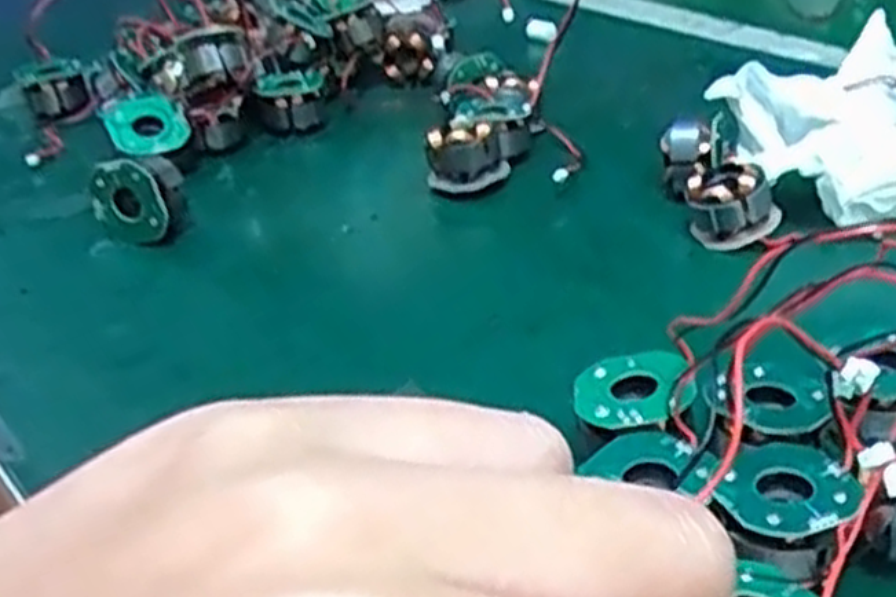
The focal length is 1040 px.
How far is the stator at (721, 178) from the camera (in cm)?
37.2
